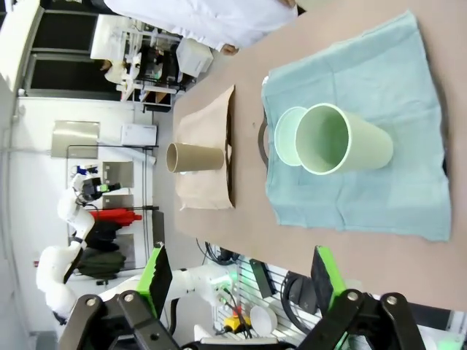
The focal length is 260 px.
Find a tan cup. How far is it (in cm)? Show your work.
Pixel: (185, 157)
Endpoints: (166, 157), (224, 157)
Size in the image = 224 - 166 = 58 px
Real size ≈ 17.0 cm
Distance = focal length * real size / size in the image = 260 * 17.0 / 58 = 76.2 cm
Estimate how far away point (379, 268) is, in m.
0.395
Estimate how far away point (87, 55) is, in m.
3.581
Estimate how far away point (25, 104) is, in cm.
312.7
